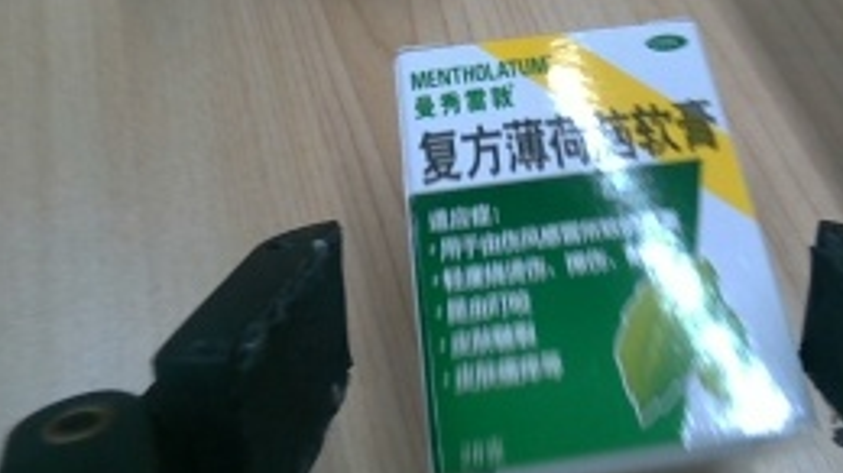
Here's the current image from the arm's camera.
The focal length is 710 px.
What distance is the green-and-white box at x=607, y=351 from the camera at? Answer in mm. 86 mm.
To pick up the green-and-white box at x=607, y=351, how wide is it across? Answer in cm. 4.4 cm.
